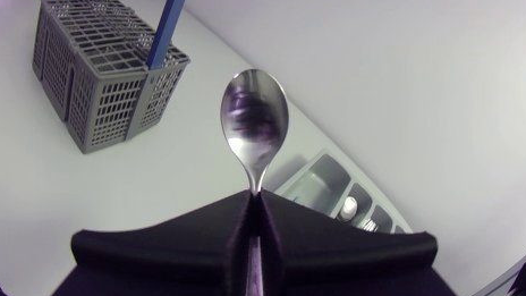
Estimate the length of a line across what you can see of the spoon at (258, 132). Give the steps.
True span: about 2.5 cm
Edge pixels: (223, 132), (286, 132)
Span in the image = 286 - 223 = 63 px
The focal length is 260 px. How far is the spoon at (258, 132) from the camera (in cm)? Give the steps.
Depth = focal length * true span / span in the image = 260 * 2.5 / 63 = 10.3 cm
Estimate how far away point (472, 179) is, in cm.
53.0
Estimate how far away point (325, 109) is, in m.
0.734
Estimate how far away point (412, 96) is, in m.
0.598
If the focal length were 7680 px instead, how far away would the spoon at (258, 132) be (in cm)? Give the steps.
Depth = focal length * true span / span in the image = 7680 * 2.5 / 63 = 304.8 cm
